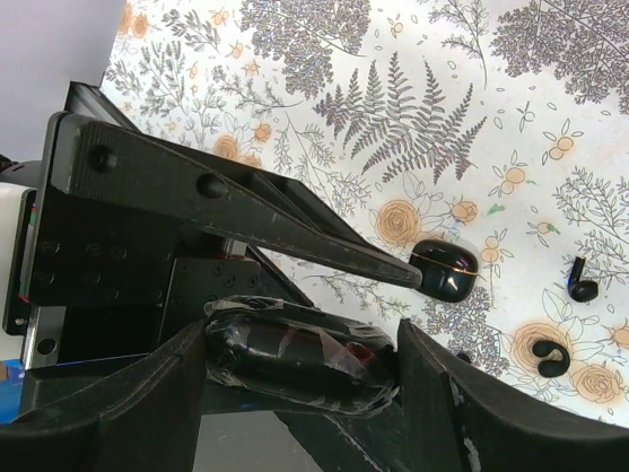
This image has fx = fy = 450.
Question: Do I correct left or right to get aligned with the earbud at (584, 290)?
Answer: Right!

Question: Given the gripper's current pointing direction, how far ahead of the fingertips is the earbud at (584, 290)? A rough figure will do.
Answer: About 4 in along the axis.

